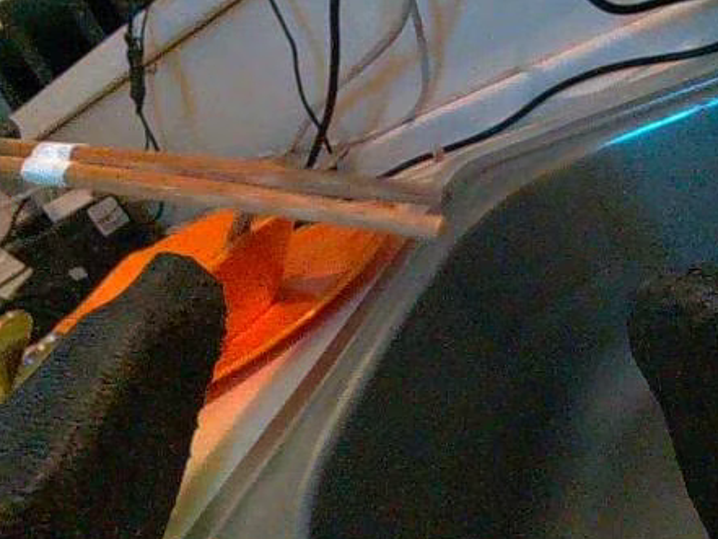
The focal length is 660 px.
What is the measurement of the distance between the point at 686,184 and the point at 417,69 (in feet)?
0.737

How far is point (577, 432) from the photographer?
1.282 feet

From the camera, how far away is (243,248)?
36.8cm

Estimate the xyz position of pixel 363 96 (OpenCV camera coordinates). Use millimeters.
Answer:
(4, -142, 535)

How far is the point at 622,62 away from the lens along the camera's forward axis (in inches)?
16.89

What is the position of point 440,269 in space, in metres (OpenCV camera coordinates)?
(0.045, 0.000, 0.361)

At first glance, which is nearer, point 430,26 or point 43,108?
point 430,26

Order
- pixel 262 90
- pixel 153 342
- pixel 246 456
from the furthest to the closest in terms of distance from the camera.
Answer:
pixel 262 90
pixel 246 456
pixel 153 342

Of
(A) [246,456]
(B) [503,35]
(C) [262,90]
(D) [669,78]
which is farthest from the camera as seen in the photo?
(C) [262,90]

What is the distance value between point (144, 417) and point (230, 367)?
29.3 centimetres

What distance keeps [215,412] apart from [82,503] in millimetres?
278

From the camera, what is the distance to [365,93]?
532mm

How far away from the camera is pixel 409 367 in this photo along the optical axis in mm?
317

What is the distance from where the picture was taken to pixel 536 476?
1.190ft

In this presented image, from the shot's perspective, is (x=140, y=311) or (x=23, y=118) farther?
(x=23, y=118)

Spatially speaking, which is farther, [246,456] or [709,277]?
[246,456]

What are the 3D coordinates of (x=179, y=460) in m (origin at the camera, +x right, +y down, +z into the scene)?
(-0.023, 0.024, 0.086)

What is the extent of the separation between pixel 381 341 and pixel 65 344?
24.6 cm

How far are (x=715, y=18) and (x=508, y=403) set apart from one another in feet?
0.877

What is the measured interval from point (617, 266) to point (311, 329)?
191 millimetres

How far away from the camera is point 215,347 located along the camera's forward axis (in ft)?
0.321

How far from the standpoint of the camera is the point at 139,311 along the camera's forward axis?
81mm

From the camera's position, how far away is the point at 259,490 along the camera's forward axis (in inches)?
9.79
